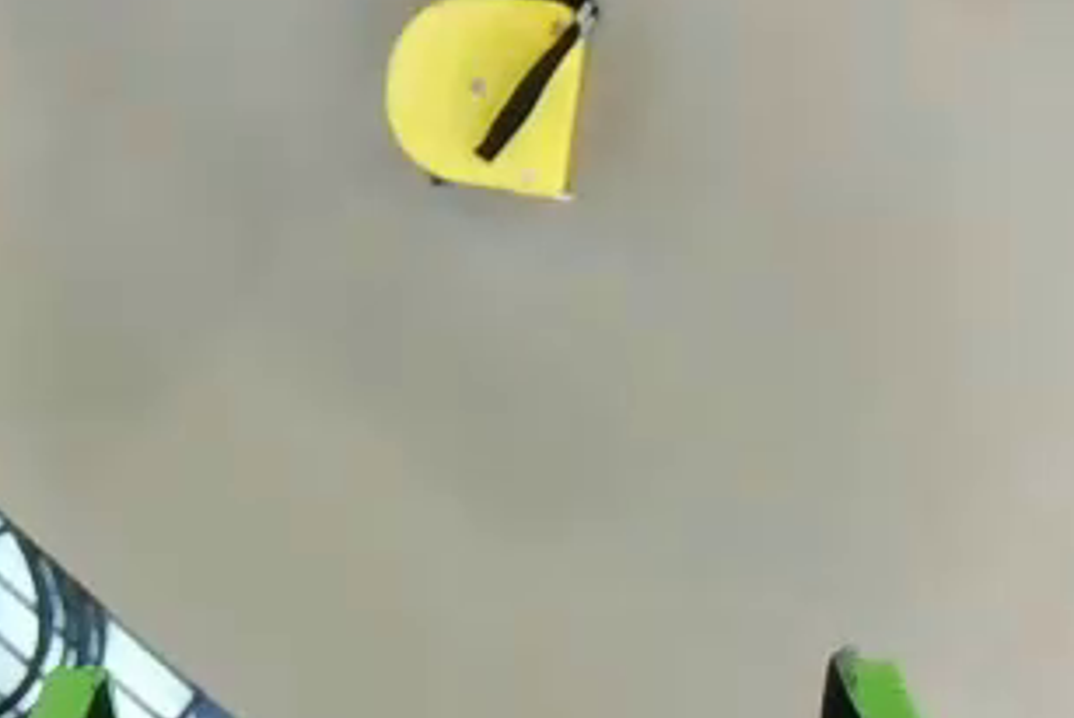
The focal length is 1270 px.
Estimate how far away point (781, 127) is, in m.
0.394
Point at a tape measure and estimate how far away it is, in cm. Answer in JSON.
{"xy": [488, 96], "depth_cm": 37.4}
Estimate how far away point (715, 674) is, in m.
0.451
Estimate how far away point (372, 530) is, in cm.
44.0
